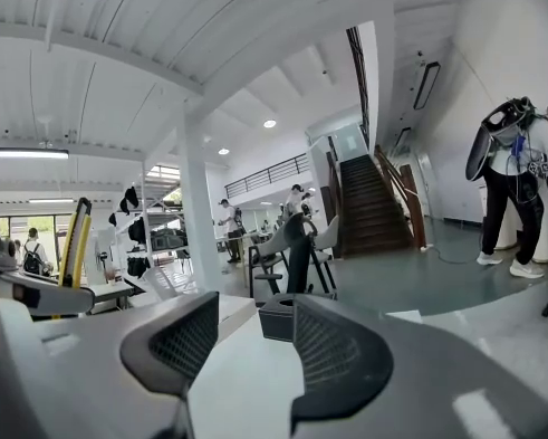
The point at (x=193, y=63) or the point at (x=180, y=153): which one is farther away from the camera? the point at (x=180, y=153)
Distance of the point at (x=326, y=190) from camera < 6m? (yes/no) yes
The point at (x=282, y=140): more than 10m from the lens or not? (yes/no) no
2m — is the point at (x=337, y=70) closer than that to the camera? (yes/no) no
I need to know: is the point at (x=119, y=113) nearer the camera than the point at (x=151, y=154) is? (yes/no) yes
